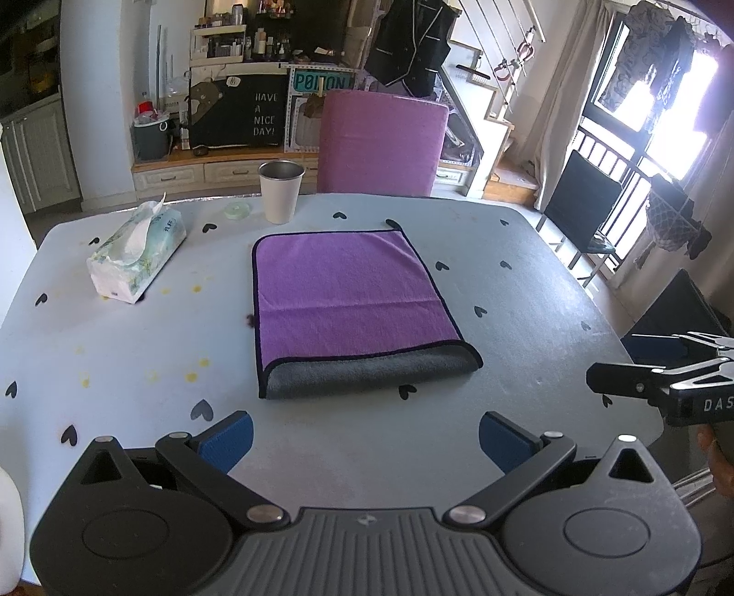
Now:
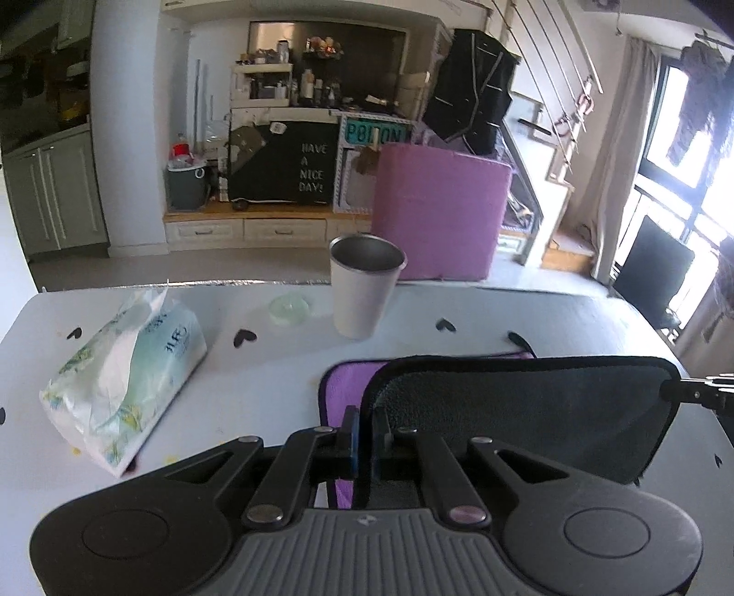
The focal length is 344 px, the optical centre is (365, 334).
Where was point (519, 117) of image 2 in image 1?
[458, 63]
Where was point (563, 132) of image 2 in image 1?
[503, 76]
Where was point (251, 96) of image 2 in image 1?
[209, 55]
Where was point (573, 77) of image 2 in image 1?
[514, 27]
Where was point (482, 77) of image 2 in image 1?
[422, 29]
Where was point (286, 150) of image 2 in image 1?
[241, 100]
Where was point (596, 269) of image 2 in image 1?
[539, 201]
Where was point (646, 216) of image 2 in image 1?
[574, 151]
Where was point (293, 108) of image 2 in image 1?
[247, 63]
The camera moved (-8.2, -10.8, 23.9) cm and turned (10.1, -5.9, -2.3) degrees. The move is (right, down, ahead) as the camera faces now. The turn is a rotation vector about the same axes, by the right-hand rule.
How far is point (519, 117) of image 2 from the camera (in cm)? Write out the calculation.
In image 1: (458, 63)
Lens distortion: too large to triangulate
Estimated depth ≈ 156.1 cm
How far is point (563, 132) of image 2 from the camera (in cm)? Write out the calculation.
In image 1: (503, 76)
Lens distortion: too large to triangulate
Estimated depth ≈ 165.9 cm
